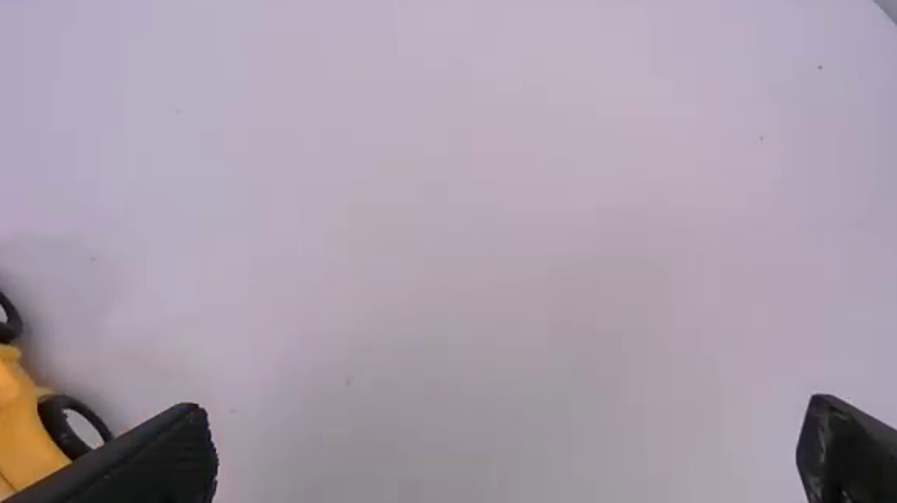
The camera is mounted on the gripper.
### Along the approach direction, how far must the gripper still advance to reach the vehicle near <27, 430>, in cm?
4.4 centimeters

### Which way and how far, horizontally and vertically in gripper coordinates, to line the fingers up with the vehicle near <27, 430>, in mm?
left by 122 millimeters, then down by 45 millimeters

